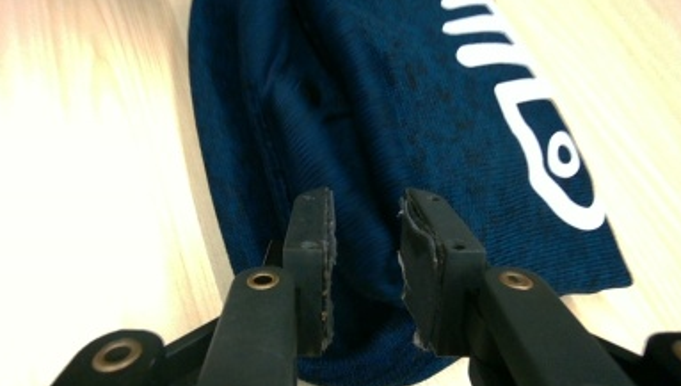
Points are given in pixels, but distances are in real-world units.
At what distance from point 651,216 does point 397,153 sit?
0.663ft

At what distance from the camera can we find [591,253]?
161 mm

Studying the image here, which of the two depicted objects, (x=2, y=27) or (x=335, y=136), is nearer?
(x=335, y=136)

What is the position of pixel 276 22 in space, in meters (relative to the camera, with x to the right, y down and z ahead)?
(-0.029, -0.077, 0.174)

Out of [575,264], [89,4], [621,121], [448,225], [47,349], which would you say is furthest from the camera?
[621,121]

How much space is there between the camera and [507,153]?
158 mm

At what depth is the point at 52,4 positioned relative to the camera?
7.07 inches

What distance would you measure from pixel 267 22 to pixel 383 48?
0.182 feet

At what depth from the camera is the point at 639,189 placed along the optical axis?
23.9cm

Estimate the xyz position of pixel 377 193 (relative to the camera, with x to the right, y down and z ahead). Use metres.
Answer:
(0.012, 0.000, 0.128)

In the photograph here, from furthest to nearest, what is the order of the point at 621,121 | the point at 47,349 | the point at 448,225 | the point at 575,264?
the point at 621,121, the point at 575,264, the point at 47,349, the point at 448,225

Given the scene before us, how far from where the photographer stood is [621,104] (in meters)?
0.265

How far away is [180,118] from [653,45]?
0.349 meters

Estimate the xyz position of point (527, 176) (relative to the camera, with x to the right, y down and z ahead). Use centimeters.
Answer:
(7.7, -0.7, 16.0)

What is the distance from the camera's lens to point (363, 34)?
15.6cm

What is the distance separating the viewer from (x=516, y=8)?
274mm

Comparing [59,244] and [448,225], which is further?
[59,244]

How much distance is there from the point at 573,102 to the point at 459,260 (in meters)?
0.231

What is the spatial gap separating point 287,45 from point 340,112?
0.168ft

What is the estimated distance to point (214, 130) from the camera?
0.162m

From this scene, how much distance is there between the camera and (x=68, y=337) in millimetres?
133

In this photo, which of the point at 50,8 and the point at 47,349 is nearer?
the point at 47,349

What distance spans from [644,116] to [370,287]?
10.26 inches
